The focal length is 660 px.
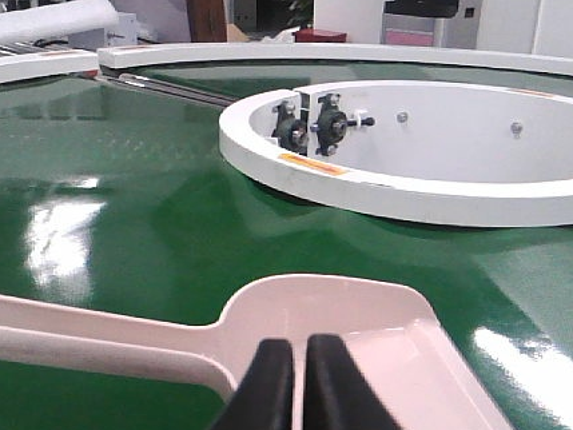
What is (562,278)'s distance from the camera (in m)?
0.54

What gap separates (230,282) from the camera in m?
0.51

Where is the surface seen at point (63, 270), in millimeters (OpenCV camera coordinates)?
(-174, 43, 522)

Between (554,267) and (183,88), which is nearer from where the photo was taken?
(554,267)

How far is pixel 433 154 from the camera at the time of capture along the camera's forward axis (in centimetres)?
115.9

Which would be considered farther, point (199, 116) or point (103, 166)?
point (199, 116)

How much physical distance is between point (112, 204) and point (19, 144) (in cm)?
24.9

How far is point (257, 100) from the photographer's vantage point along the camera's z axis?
960mm

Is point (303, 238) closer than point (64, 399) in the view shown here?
No

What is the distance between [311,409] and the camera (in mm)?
100

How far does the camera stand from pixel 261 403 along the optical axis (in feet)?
0.30

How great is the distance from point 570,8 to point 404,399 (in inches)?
136.98

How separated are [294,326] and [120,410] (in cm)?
11.3

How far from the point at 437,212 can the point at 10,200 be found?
41.2 cm

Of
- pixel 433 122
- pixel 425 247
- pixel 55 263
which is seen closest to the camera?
pixel 55 263

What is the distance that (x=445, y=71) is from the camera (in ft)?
5.07

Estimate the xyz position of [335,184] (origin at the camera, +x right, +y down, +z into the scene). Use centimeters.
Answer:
(4.8, -3.0, 64.7)

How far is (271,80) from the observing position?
136.4 centimetres

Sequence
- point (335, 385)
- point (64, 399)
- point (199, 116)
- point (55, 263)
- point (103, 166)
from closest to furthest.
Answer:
point (335, 385) < point (64, 399) < point (55, 263) < point (103, 166) < point (199, 116)

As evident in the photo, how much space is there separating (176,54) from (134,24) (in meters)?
0.47

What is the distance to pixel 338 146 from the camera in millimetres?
1122

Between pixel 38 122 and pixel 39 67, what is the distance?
34.0cm

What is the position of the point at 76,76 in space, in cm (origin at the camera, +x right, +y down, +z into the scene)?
(-40.1, -26.5, 128.1)
